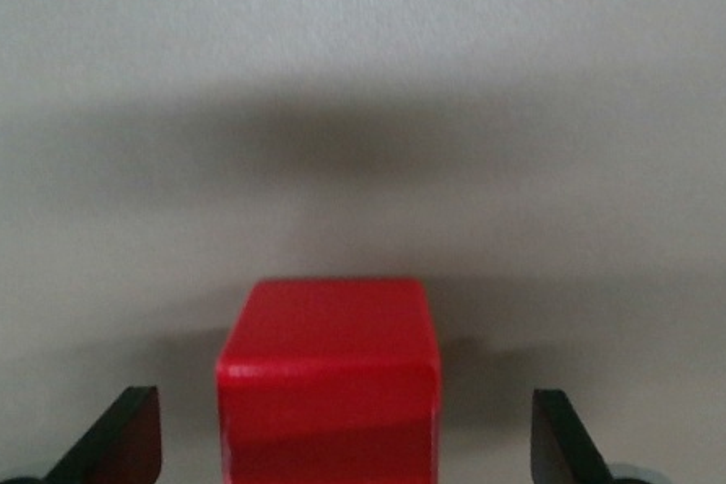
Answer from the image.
tool tip to the red block at (331, 413): 2.5 cm
